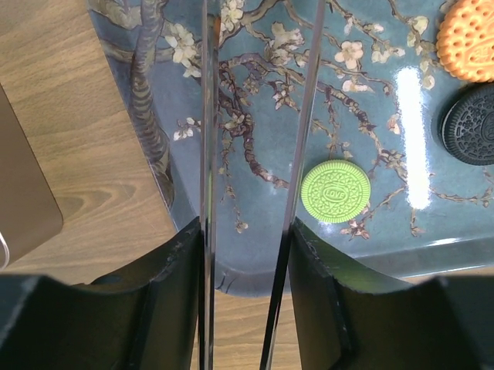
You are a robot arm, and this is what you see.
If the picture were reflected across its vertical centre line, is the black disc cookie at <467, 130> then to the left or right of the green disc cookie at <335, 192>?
Left.
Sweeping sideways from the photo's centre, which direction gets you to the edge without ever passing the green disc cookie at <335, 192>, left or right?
Left.
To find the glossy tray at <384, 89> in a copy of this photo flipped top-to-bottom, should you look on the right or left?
Right.
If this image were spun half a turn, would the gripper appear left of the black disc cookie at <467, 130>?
No.
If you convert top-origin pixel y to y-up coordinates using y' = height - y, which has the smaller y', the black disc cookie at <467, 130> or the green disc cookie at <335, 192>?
The green disc cookie.
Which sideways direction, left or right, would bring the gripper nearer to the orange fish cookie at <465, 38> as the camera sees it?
Right.
